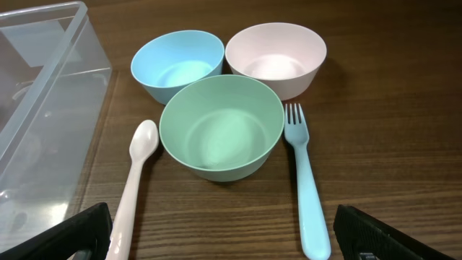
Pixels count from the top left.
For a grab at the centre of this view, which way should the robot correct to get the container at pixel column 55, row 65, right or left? left
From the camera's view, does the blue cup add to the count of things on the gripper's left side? yes
